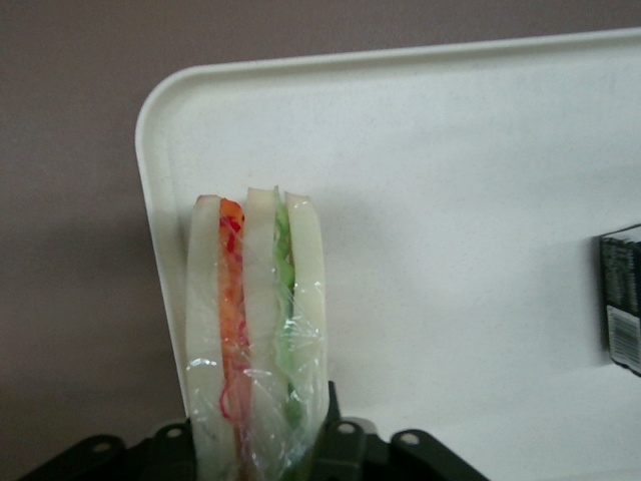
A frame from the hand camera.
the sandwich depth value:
12.2 cm.
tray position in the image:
[451, 200]
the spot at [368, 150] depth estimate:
19.5 cm.
